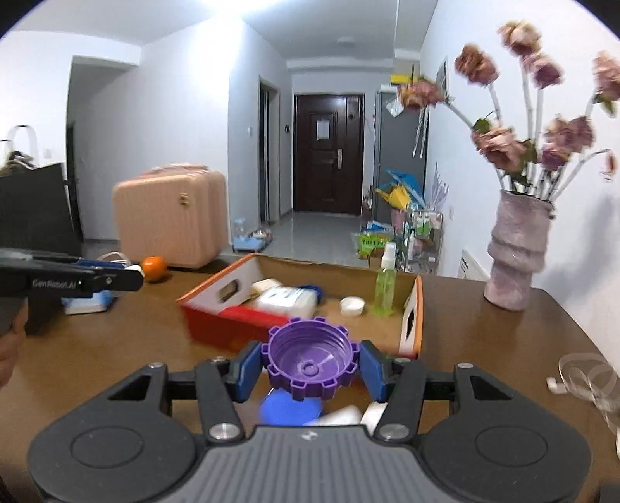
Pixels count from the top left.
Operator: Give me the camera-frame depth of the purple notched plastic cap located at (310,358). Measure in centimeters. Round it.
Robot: 15 centimeters from the camera.
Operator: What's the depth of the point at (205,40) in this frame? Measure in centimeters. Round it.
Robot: Somewhere near 215 centimeters.
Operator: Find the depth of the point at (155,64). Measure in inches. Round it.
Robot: Somewhere near 91 inches.
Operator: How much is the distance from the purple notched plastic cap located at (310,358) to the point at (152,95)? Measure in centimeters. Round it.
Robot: Around 366 centimeters.
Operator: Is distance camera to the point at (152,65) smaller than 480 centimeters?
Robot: yes
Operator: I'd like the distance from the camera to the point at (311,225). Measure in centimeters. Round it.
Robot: Close to 417 centimeters.
